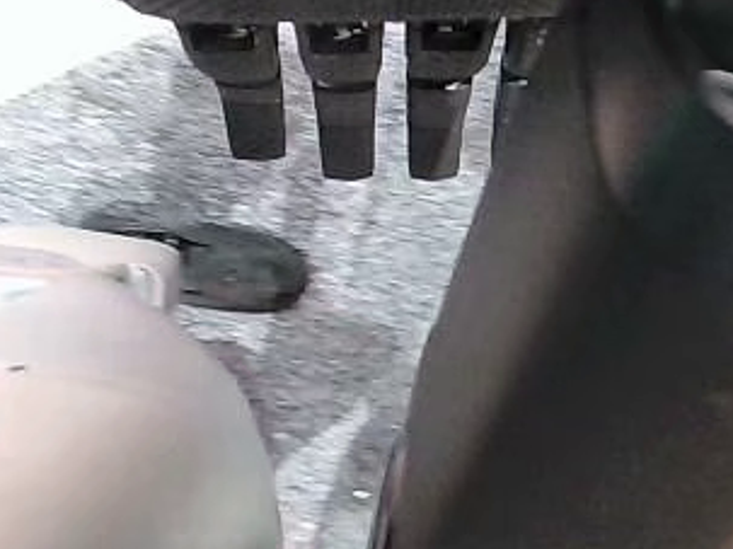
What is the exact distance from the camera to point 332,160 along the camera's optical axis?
18.7cm

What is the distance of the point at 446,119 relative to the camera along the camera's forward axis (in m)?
0.166

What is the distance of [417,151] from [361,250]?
461 millimetres

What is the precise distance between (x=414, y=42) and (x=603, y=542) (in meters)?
0.085

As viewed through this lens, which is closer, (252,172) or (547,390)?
(547,390)

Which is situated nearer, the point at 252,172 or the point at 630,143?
the point at 630,143

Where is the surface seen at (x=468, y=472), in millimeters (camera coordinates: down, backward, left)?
(26, -100, -13)

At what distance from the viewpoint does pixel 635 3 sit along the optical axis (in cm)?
6.0

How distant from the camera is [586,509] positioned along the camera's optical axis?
93mm

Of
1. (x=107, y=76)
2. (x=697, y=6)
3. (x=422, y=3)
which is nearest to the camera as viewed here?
(x=697, y=6)

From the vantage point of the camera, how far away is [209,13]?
87 mm

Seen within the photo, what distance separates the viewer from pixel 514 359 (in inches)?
3.34

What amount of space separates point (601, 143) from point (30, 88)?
2.076 feet

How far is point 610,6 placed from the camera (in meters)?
0.062

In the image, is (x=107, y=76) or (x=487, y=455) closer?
(x=487, y=455)

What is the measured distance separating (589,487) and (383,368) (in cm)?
56.4

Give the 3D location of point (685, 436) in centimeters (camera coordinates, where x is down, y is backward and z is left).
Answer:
(1.7, -8.0, -3.4)

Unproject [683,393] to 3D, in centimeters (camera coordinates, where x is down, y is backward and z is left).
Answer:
(1.2, -7.7, -3.3)

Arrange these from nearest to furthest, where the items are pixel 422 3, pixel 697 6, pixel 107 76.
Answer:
pixel 697 6, pixel 422 3, pixel 107 76

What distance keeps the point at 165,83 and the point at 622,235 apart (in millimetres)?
607

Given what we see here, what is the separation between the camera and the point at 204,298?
0.616 m

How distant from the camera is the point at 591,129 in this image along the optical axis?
0.066 metres

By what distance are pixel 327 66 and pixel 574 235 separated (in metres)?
0.082
